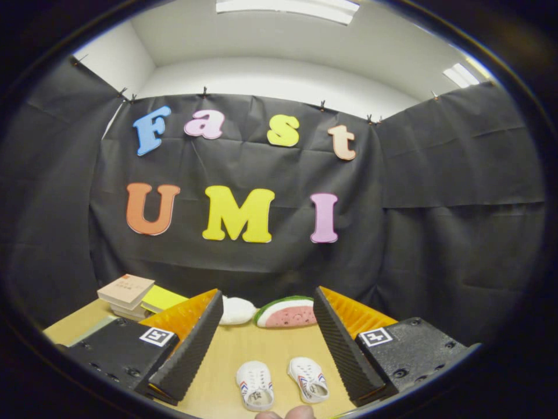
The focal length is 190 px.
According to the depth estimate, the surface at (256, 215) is 36 inches from the camera.
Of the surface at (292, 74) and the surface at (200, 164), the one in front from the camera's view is the surface at (200, 164).
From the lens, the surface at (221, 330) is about 21 inches away.
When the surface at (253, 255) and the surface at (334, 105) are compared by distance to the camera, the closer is the surface at (253, 255).
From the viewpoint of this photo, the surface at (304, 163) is 39 inches away.
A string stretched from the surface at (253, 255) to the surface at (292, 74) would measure 57 inches.
